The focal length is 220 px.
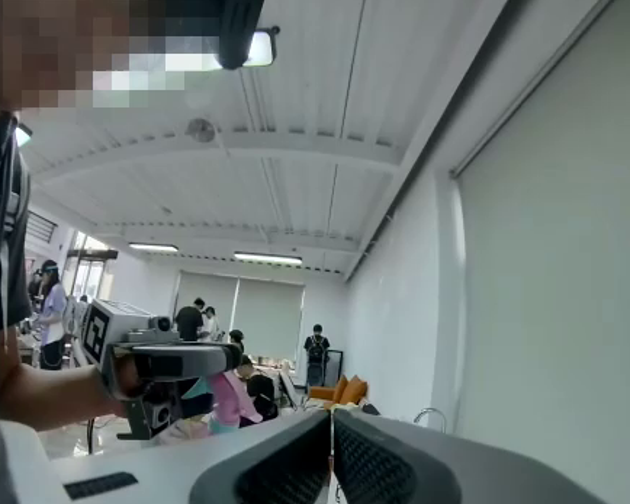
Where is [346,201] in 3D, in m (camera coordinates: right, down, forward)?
(0.342, -0.575, 2.479)

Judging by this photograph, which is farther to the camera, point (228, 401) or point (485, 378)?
point (485, 378)

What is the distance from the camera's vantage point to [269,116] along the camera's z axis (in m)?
1.61

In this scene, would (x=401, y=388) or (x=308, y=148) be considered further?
(x=308, y=148)

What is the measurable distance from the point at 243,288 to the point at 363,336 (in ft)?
9.01

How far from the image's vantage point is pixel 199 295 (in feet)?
14.39

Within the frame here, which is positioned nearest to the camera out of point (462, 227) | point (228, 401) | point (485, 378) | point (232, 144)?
point (228, 401)

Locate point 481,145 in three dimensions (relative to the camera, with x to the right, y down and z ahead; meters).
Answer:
(0.948, -0.677, 1.079)

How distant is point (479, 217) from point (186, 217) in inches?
143.29

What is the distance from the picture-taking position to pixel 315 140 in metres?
1.70

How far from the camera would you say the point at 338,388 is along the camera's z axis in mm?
2250

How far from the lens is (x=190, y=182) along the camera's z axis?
2.45m

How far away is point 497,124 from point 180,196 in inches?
128.15

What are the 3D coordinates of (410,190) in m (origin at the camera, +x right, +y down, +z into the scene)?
(0.819, -0.561, 1.850)

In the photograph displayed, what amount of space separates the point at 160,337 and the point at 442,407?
1.29m

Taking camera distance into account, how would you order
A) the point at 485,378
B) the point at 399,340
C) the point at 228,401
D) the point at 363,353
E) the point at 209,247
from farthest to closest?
the point at 209,247 → the point at 363,353 → the point at 399,340 → the point at 485,378 → the point at 228,401

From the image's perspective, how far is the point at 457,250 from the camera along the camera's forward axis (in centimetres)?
118.7

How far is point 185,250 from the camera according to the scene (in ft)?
14.07

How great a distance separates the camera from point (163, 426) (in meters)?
0.16

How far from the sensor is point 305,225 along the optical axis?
125.39 inches

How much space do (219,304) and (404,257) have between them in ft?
12.78

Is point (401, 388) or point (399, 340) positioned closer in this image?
point (401, 388)

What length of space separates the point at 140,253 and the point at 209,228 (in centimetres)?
270.6
